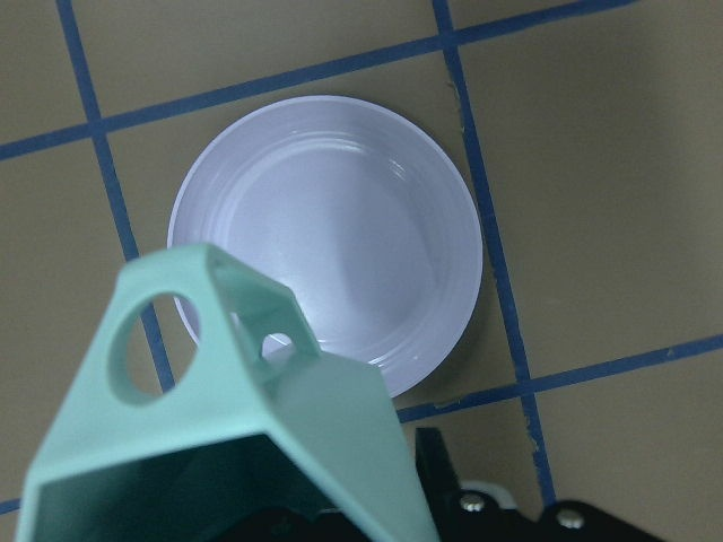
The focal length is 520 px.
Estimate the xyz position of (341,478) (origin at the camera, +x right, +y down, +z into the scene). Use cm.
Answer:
(-0.5, 4.3, 10.9)

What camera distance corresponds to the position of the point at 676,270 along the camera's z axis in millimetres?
357

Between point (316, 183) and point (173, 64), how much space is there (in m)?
0.123

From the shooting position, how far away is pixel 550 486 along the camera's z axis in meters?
0.373

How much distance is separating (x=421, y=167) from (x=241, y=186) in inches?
4.68

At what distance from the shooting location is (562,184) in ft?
1.153

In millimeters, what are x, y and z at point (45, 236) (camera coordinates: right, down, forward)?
(-218, -25, 358)

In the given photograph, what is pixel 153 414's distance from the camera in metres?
0.106

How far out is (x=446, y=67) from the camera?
0.345m

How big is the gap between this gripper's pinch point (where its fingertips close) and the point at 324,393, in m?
0.035

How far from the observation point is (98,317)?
0.364 metres

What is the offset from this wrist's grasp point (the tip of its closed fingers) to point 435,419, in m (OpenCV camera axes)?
(0.037, 0.046, 0.209)

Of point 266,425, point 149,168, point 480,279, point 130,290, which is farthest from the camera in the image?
point 149,168

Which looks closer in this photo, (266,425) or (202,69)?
(266,425)

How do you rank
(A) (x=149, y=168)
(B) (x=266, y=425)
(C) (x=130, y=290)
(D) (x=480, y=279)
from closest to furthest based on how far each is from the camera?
(B) (x=266, y=425) < (C) (x=130, y=290) < (D) (x=480, y=279) < (A) (x=149, y=168)

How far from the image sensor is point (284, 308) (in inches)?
8.30

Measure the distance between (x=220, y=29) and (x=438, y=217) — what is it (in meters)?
0.189

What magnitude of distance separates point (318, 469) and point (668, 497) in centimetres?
37.2

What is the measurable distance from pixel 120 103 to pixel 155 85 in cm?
2.7

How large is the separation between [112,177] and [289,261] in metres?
0.133

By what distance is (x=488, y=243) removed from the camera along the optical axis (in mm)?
355

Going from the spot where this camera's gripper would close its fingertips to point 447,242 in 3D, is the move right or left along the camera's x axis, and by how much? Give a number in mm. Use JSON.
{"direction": "right", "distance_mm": 42}

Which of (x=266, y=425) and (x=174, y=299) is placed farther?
(x=174, y=299)

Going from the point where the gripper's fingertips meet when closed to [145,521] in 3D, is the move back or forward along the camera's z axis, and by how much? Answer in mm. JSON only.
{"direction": "back", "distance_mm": 29}

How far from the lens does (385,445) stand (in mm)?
150

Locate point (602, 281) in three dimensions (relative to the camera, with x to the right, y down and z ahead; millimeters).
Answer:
(163, 6, 358)

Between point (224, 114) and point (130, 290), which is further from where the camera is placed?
point (224, 114)
